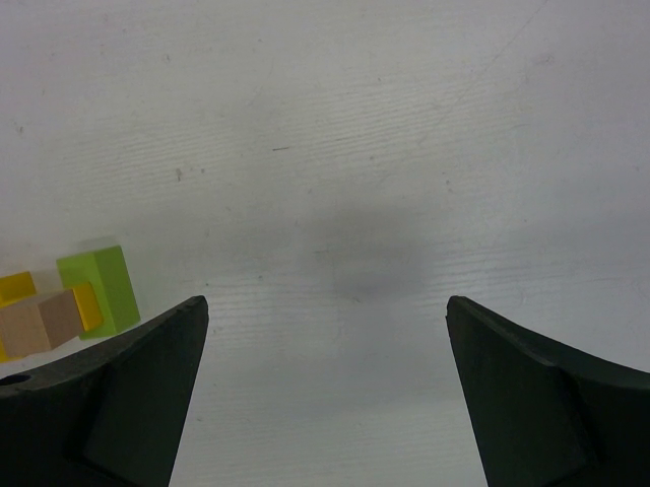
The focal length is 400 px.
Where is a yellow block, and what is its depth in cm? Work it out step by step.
Location: (84, 293)
Edge pixels: (80, 284), (95, 327)
Size in the image = √((95 − 80)² + (327 − 284)²) = 46 px
Physical size ≈ 2.5 cm
Distance from the camera = focal length × physical size ÷ size in the image = 400 × 2.5 ÷ 46 = 21.7 cm
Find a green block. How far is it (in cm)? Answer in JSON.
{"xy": [100, 268], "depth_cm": 22.2}
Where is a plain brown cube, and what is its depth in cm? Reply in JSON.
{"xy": [42, 322], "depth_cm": 19.0}
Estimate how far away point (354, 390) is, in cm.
24.5
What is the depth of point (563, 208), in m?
0.216
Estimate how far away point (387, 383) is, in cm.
24.2
